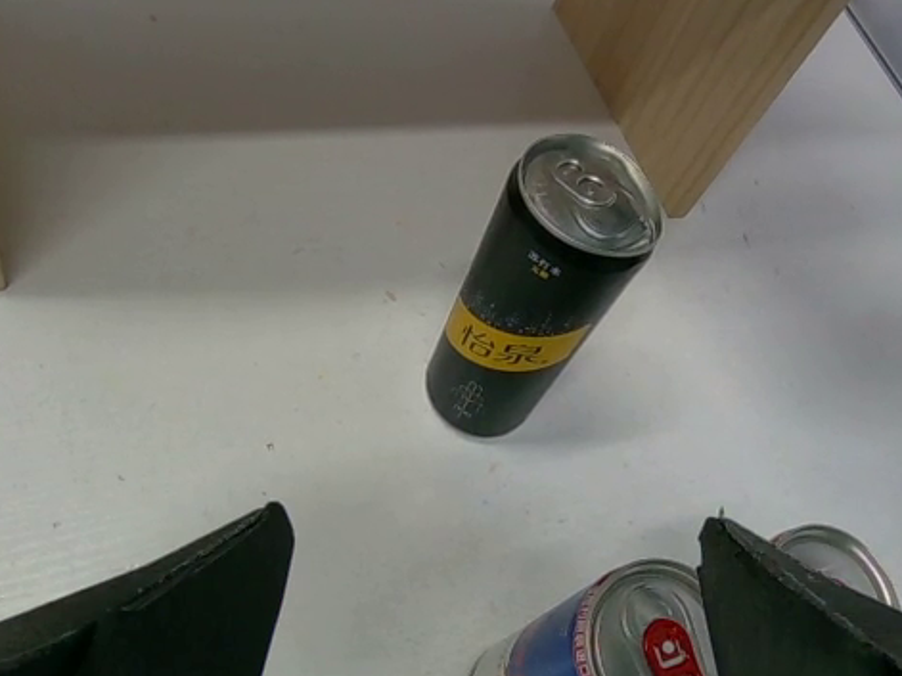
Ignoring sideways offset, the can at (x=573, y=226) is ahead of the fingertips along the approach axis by 13.5 centimeters.
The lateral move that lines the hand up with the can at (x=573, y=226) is 2.1 centimeters right.
